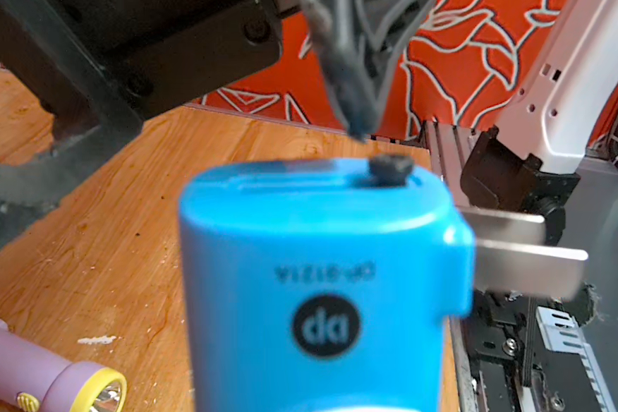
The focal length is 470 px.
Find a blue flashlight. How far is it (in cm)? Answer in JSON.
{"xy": [329, 252], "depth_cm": 5.6}
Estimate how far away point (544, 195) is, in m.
0.400
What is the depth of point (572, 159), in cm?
38.8
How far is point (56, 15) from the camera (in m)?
0.129
